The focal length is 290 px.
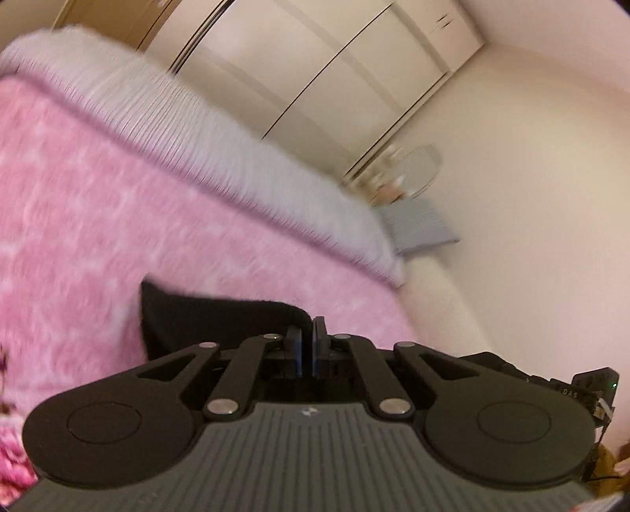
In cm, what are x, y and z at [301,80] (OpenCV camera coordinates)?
(-6.0, -122.9, 183.4)

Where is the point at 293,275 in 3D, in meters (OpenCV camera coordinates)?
(-0.052, 0.067, 0.918)

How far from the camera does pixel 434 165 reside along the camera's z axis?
6.105ft

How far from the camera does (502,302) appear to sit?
120.4cm

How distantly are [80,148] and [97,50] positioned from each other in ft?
1.485

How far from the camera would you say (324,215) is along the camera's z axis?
1135mm

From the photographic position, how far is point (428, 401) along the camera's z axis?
0.215 feet

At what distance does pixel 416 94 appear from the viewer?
2.043 m

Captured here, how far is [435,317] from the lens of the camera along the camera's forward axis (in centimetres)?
125.2

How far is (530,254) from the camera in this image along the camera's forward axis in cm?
117.3

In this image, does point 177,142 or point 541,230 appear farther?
point 541,230

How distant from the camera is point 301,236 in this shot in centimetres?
108.6

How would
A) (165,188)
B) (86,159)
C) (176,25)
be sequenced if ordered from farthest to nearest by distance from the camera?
(176,25) → (165,188) → (86,159)

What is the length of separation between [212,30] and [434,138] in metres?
1.754

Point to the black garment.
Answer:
(221,323)

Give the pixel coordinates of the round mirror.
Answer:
(421, 169)

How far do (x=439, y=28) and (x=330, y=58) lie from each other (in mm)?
959

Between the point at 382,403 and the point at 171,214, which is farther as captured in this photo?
the point at 171,214

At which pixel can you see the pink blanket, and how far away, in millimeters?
[118, 221], 544 millimeters

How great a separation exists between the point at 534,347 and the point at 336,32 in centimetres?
222.4
